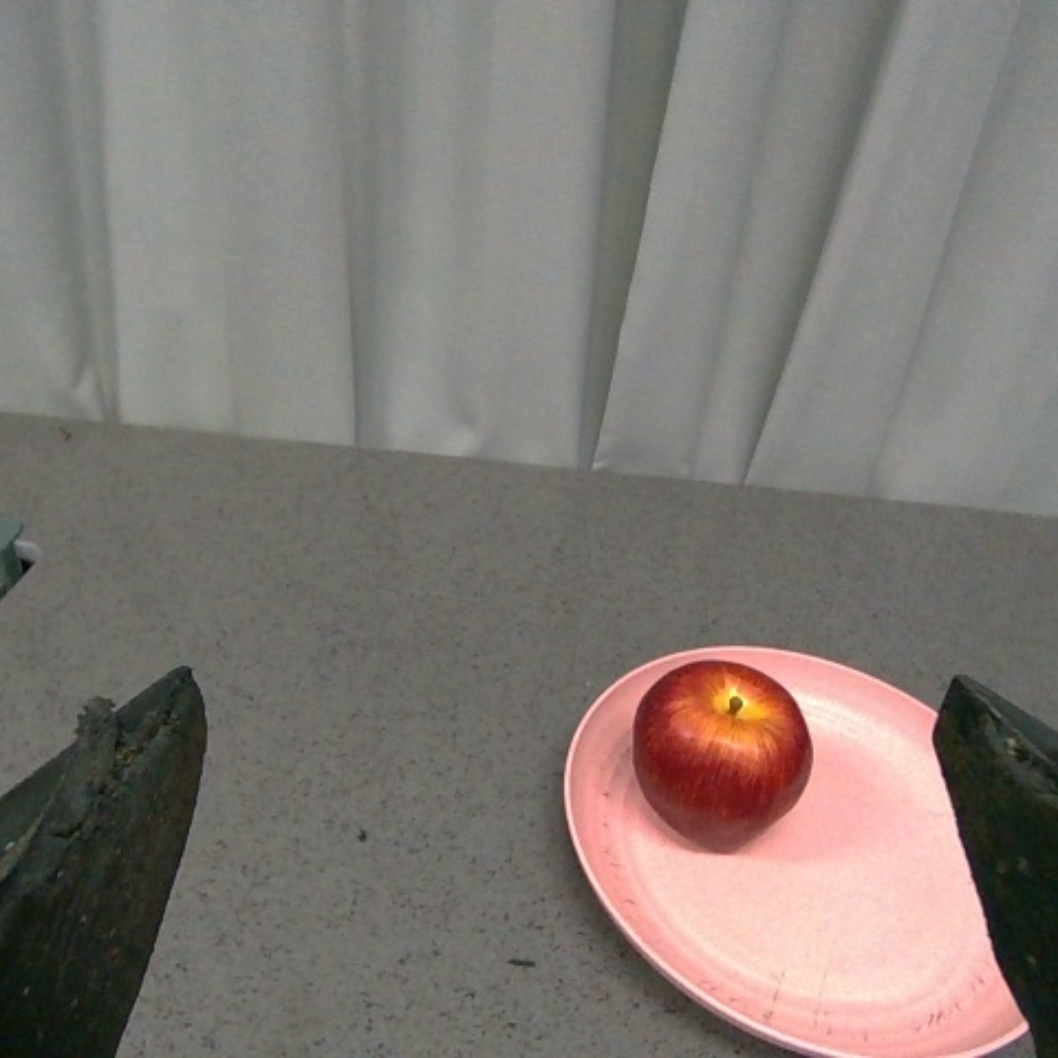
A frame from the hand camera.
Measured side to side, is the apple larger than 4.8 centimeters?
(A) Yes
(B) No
(A)
